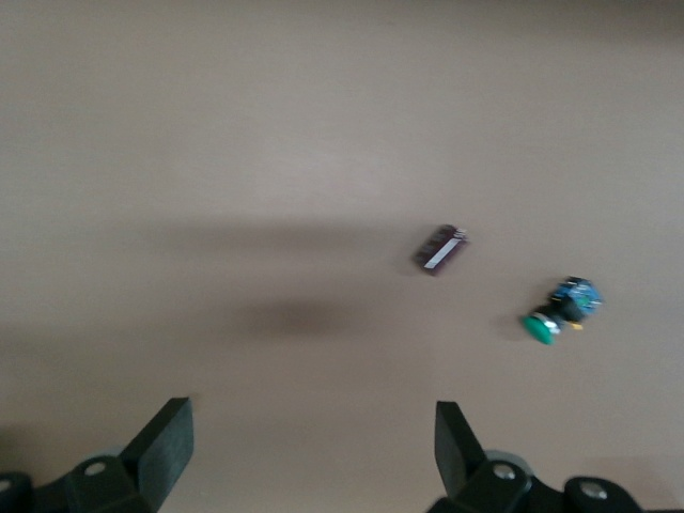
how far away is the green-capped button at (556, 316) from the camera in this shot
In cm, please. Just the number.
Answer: 44.4
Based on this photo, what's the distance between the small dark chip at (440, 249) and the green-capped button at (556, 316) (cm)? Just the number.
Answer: 15.0
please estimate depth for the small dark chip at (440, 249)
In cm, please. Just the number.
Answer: 42.2
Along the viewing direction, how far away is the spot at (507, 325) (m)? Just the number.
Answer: 0.465
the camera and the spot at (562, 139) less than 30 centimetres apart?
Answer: No
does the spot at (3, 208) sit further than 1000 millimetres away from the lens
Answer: No
